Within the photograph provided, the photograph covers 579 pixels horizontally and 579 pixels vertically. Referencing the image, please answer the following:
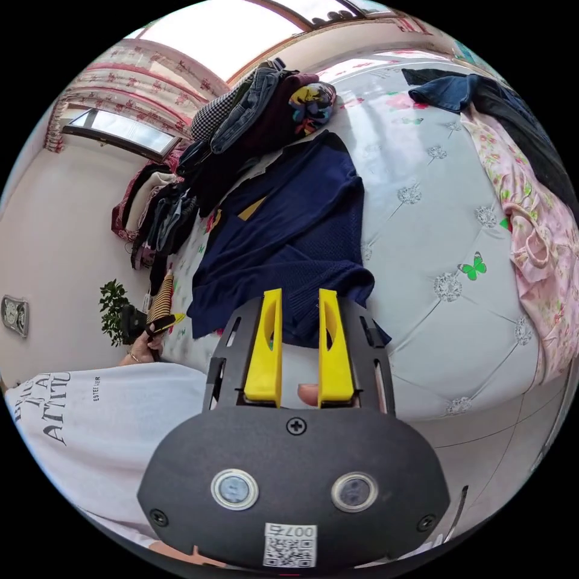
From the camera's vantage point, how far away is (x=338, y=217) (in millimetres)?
217

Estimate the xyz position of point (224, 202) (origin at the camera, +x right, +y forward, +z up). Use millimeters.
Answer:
(-213, 497, 308)

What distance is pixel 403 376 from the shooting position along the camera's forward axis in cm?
13.4

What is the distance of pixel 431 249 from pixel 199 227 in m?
0.800

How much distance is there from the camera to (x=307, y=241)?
0.799ft

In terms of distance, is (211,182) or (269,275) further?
(211,182)

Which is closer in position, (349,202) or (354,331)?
(354,331)

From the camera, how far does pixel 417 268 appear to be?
5.81 inches

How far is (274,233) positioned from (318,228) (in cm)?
9.2

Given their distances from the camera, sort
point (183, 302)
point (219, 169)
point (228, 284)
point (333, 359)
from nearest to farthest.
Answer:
point (333, 359) → point (228, 284) → point (219, 169) → point (183, 302)

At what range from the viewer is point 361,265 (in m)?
0.189

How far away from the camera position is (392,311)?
156 millimetres

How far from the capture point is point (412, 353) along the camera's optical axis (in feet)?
0.438

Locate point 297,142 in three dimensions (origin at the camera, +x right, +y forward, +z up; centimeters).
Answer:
(2.5, 34.9, 41.3)

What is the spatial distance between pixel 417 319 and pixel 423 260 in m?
0.063

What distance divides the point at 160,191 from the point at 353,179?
84.3cm

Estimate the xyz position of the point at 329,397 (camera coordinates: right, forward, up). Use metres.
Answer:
(0.016, 0.058, -0.040)

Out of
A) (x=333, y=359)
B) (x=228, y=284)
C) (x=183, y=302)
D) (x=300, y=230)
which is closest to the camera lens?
(x=333, y=359)

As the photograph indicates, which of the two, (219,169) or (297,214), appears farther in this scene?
(219,169)

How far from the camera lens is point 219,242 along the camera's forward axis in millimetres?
442

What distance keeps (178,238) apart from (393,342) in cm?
98.2

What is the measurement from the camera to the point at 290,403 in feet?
0.683

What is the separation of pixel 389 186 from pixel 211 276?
414 mm
